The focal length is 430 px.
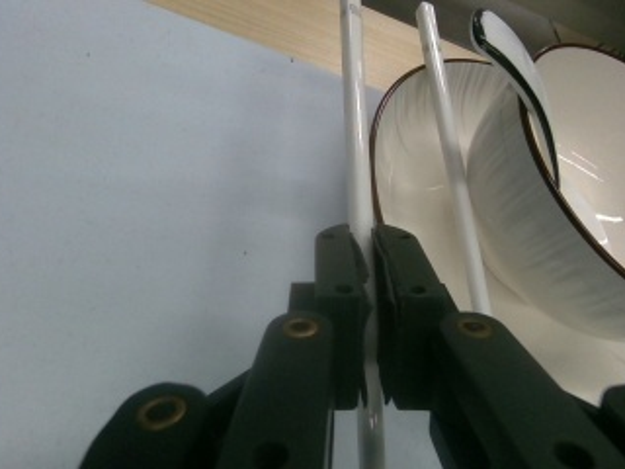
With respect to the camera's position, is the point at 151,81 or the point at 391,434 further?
the point at 151,81

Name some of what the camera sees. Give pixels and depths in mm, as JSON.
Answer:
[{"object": "white spoon", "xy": [512, 67], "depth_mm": 117}, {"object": "white plate", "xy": [403, 167], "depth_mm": 189}, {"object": "thin white chopstick", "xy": [354, 126], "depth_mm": 124}]

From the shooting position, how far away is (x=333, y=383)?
6.4 cm

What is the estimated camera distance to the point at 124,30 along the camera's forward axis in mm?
176

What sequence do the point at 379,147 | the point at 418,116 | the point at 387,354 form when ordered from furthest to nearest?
1. the point at 418,116
2. the point at 379,147
3. the point at 387,354

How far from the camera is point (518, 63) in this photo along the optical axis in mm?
118

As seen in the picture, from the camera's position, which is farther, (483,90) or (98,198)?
(483,90)

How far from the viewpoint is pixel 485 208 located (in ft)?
0.471

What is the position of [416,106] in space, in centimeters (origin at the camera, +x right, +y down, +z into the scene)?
(4.8, -5.9, 19.5)

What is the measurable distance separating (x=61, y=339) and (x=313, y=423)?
0.335 ft

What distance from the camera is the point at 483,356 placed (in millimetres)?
62

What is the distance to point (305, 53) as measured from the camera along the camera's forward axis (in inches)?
9.75

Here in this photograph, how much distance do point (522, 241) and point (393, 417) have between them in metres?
0.075

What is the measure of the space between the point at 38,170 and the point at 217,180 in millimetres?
58

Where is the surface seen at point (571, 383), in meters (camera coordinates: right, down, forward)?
(0.108, 0.063, 0.173)

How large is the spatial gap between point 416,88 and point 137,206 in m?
0.129

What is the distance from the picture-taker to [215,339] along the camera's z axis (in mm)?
138

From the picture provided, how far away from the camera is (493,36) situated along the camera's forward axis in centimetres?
11.4
